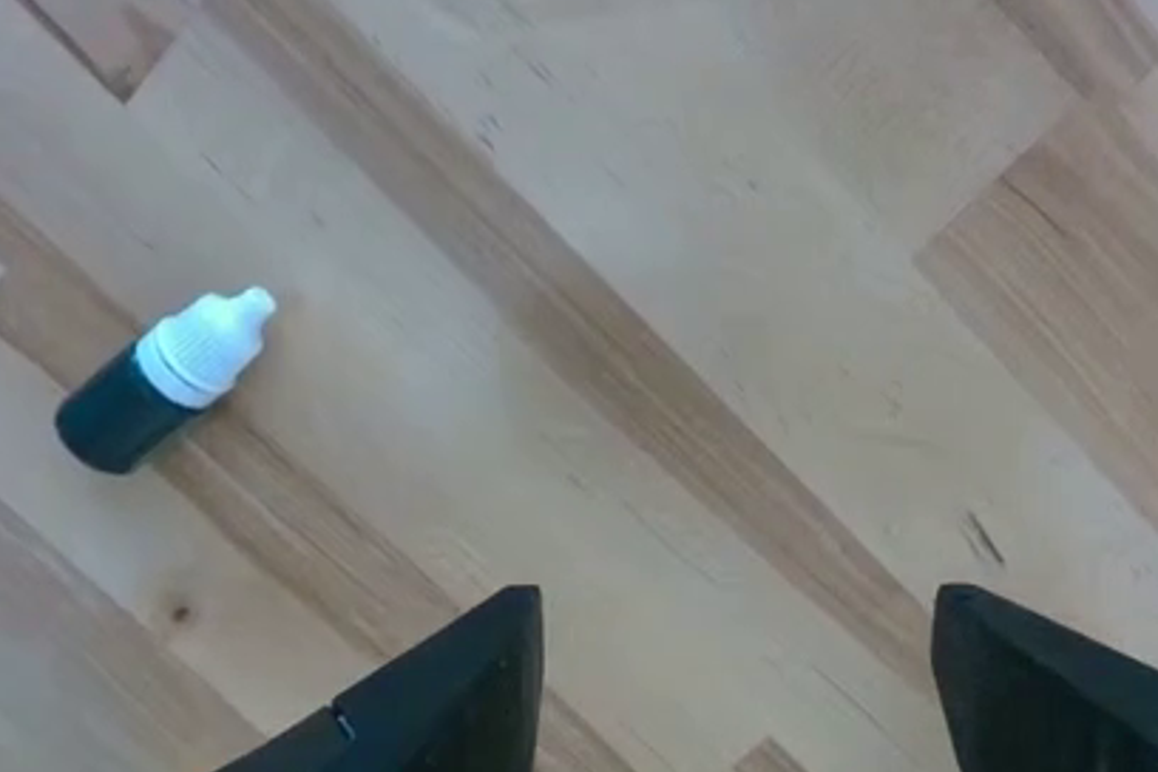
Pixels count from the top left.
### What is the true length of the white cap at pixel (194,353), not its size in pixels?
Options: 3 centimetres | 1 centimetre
3 centimetres

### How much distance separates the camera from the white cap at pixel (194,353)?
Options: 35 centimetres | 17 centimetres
17 centimetres

